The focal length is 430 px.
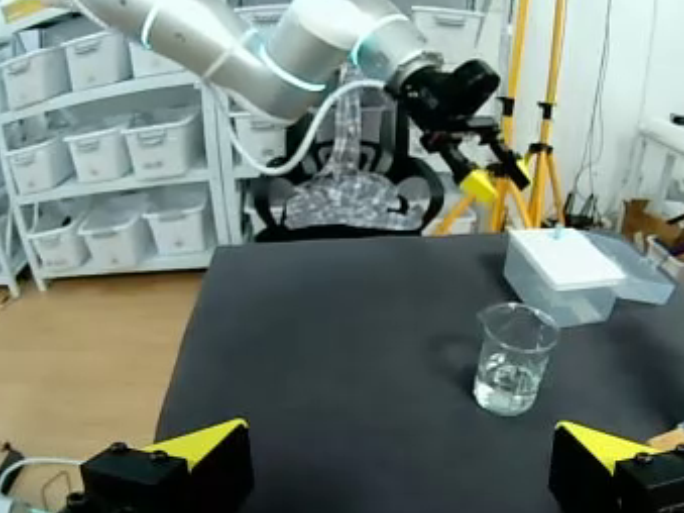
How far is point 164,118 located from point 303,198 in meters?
0.82

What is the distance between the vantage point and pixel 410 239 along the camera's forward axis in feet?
2.08

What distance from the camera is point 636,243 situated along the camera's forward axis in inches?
80.36

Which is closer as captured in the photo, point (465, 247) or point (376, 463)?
point (376, 463)

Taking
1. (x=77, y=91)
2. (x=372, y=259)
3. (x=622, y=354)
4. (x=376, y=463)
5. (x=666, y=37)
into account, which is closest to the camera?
(x=376, y=463)

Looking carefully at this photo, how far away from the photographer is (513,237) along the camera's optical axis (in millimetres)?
492

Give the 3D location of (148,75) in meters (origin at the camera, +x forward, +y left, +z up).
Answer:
(1.513, 0.815, 0.736)

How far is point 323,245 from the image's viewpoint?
62.5 centimetres

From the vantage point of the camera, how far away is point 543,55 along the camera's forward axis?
1943 millimetres

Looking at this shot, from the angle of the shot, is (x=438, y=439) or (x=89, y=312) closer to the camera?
(x=438, y=439)

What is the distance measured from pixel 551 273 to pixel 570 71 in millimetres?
2179

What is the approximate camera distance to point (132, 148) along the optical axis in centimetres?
158.3

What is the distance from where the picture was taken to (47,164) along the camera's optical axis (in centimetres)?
160.9

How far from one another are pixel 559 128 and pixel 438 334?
2232 mm

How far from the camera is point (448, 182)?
78.42 inches

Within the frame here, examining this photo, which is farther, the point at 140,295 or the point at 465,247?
the point at 140,295

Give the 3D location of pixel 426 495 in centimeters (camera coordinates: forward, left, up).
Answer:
(27.4, -5.8, -17.6)

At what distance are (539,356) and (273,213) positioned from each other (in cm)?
120.3

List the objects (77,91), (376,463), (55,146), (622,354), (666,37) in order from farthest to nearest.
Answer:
(666,37), (55,146), (77,91), (622,354), (376,463)

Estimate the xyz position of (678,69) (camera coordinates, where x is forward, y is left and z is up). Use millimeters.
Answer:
(1959, -2156, 1300)

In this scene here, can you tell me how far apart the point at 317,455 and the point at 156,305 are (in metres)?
1.71

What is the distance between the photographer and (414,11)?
1440mm

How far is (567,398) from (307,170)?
4.329 ft
